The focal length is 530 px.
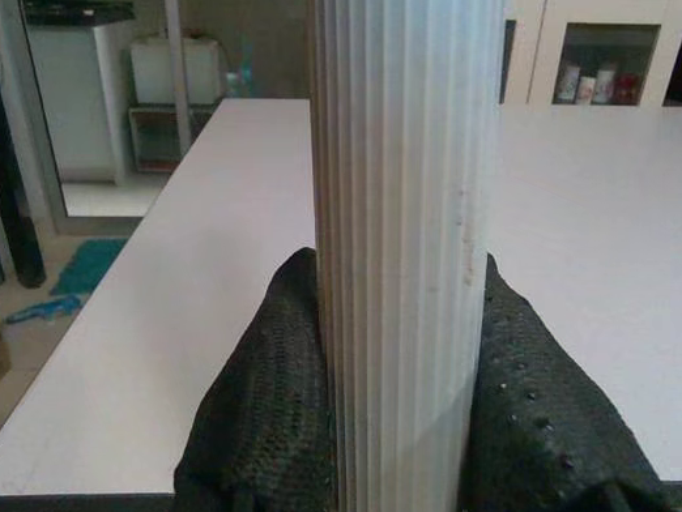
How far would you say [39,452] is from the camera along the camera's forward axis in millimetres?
235

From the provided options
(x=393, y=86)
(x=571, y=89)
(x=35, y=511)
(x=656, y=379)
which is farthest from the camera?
(x=571, y=89)

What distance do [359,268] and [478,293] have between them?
0.015 metres

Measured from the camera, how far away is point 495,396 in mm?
62

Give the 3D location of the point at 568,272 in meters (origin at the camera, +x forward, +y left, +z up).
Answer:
(0.391, -0.167, -0.012)

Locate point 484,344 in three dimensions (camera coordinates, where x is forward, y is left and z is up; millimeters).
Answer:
(68, -18, -11)

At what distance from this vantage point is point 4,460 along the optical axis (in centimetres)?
22.9

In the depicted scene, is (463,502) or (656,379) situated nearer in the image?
(463,502)

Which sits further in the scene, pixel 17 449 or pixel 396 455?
pixel 17 449

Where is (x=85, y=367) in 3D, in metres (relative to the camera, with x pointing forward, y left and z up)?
(0.284, 0.136, -0.059)

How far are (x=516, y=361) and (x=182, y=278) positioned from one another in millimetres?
325

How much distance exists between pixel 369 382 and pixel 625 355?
0.978 ft

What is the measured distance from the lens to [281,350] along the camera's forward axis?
0.067 m

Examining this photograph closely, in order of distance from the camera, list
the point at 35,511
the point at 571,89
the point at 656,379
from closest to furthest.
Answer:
the point at 35,511 → the point at 656,379 → the point at 571,89

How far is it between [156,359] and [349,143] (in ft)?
0.865

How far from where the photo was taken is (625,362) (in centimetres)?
30.7

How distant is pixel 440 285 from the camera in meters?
0.061

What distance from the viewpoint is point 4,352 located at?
1273mm

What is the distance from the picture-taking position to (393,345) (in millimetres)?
63

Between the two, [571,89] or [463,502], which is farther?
[571,89]

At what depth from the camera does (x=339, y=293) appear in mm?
65

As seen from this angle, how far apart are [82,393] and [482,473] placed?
25.5 cm
